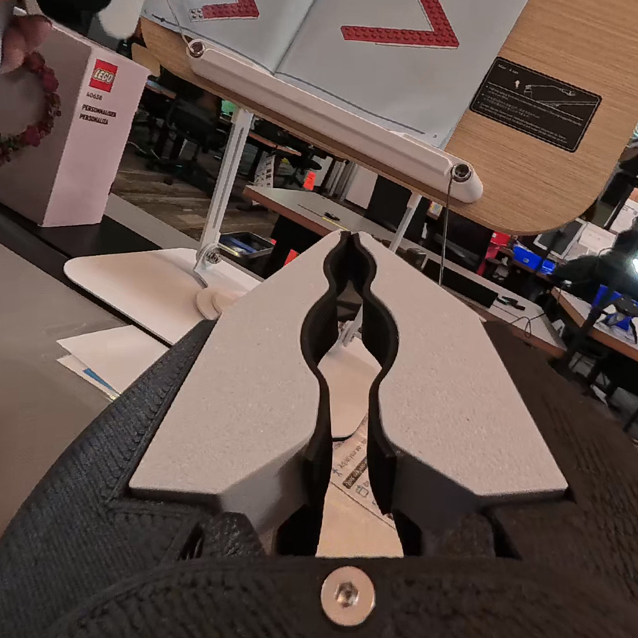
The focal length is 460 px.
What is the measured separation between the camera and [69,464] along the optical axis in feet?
0.242

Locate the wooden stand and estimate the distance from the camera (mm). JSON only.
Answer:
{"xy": [606, 12], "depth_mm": 257}

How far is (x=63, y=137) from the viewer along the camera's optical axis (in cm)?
34.0

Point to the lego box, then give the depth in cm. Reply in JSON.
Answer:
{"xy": [70, 137], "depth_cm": 34.1}

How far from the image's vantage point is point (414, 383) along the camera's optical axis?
0.082m

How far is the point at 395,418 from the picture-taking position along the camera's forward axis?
0.076 m

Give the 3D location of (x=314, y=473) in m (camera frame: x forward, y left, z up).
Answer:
(0.076, 0.000, -0.024)

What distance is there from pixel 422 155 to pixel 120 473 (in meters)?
0.238

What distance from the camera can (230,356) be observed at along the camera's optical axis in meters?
0.090

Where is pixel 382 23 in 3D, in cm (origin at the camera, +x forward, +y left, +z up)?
(27.9, -4.3, 19.2)

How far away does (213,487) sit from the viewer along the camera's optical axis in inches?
2.71

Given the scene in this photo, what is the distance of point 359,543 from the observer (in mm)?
214

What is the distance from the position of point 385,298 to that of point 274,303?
0.98 inches

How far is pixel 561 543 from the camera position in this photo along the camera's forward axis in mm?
59
